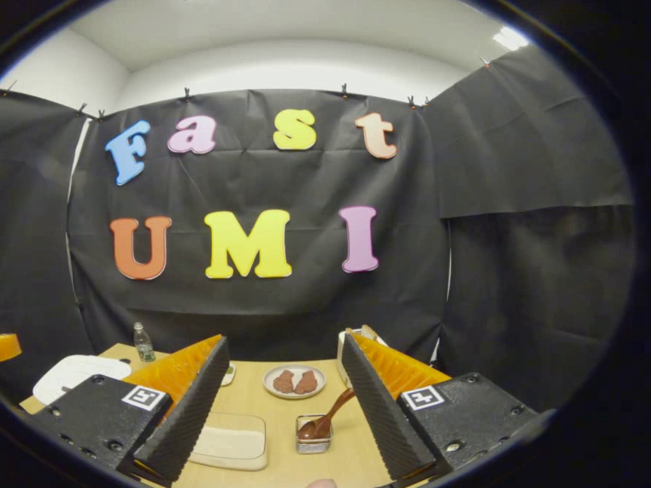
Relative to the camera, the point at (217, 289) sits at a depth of 86 cm.
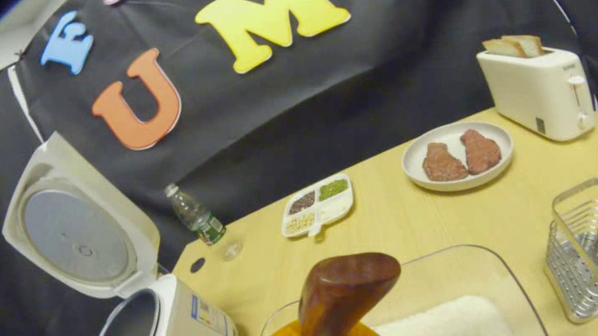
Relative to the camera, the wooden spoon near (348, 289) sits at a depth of 7 cm.
